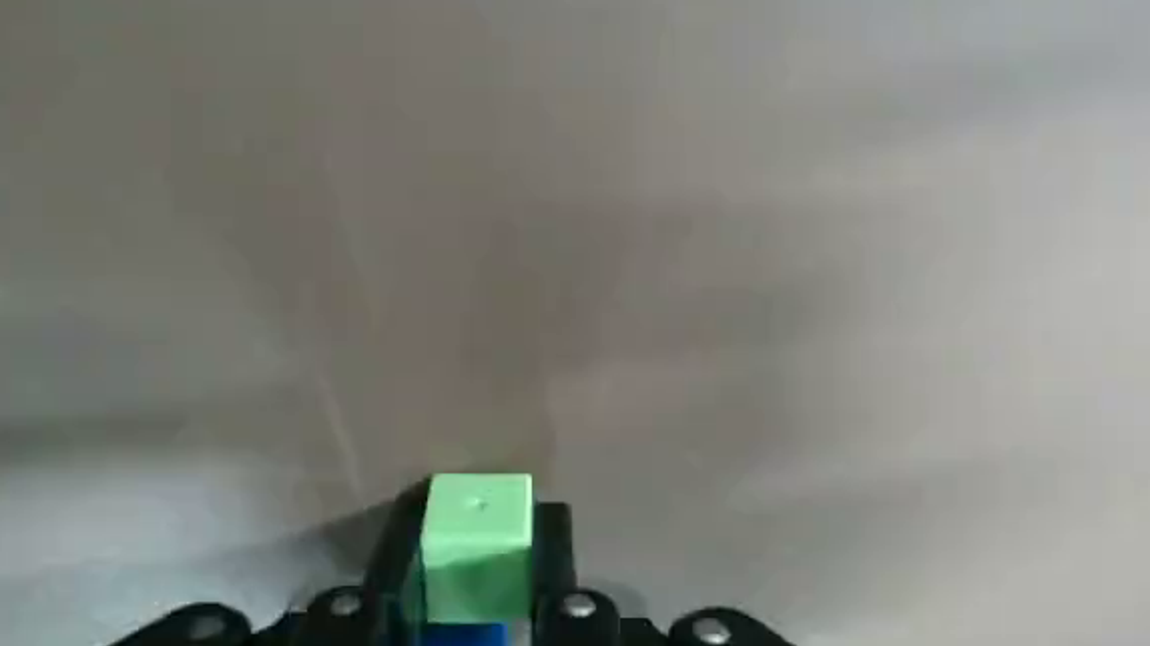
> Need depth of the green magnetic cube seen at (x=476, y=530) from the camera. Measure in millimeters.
about 134 mm
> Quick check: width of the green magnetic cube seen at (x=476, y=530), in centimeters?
about 1.8 cm
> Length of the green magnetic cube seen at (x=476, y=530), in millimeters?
about 26 mm
